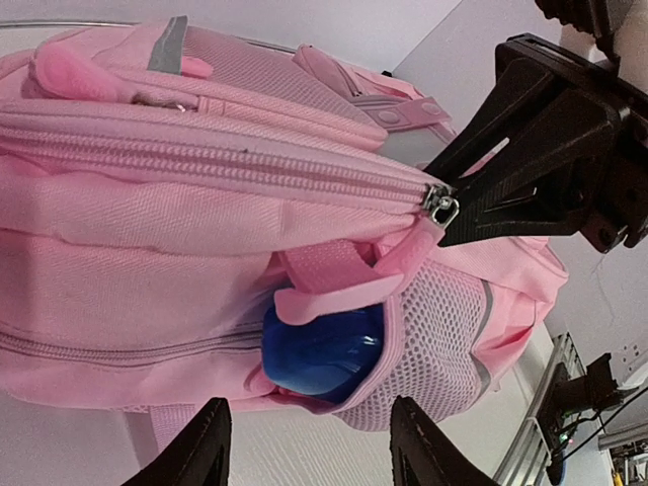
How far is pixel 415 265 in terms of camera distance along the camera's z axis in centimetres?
10.6

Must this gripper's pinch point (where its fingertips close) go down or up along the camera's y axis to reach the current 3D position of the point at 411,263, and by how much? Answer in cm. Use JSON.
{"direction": "up", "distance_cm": 4.3}

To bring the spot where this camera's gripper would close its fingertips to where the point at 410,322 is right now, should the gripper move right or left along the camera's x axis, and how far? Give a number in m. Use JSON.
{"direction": "right", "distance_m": 0.036}

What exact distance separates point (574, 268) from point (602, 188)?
62.9cm

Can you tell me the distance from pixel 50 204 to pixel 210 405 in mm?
65

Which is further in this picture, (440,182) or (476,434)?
(476,434)

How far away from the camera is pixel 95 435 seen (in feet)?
0.520

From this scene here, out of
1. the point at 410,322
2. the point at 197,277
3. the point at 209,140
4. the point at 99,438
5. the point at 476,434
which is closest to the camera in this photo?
the point at 209,140

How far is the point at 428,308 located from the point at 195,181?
0.102m

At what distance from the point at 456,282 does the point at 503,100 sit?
8.1 centimetres

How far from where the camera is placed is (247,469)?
0.200 meters

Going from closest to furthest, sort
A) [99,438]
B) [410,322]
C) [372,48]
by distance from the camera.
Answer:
[410,322] → [99,438] → [372,48]

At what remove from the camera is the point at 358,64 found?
72.6 centimetres

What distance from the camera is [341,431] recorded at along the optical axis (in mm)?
255

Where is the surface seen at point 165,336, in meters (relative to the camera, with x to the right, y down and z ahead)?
(-0.051, 0.034, 0.106)

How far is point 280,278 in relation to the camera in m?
0.107

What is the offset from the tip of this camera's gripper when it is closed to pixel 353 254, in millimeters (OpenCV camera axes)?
(11, -47, 6)

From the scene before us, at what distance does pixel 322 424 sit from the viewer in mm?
249

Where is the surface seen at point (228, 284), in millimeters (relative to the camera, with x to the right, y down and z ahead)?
(-26, 14, 99)

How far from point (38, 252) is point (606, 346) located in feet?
2.814

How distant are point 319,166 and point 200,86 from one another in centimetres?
3.7

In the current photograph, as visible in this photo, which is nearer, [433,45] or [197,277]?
[197,277]

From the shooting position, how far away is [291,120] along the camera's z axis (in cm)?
9.3

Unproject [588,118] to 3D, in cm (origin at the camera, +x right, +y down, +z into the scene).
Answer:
(9.2, -4.0, 8.6)

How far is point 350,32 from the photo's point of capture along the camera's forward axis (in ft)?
2.017

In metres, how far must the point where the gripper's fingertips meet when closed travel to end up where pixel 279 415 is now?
0.166

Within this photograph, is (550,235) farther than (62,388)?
Yes
